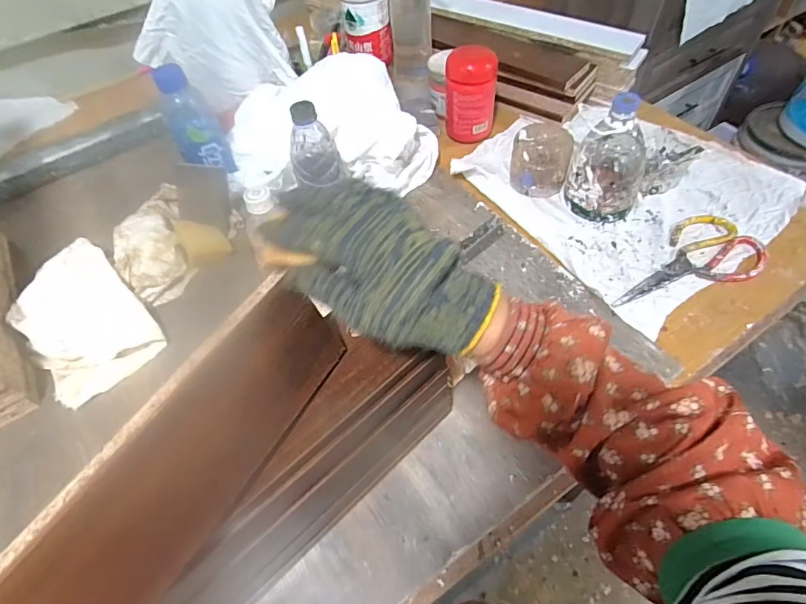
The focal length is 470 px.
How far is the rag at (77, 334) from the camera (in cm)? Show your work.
Opposite edges: (42, 264), (125, 378)
Real span parallel to the image plane ≈ 18.5 cm
Span in pixels = sqrt((125 - 42)^2 + (378 - 264)^2) = 141 px
Depth = focal length * real span / span in pixels = 470 * 18.5 / 141 = 61.7 cm
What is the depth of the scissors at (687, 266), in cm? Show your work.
Opposite edges: (616, 300), (762, 269)
Real span parallel to the image plane ≈ 20.1 cm
Span in pixels = sqrt((762 - 616)^2 + (300 - 269)^2) = 149 px
Depth = focal length * real span / span in pixels = 470 * 20.1 / 149 = 63.4 cm
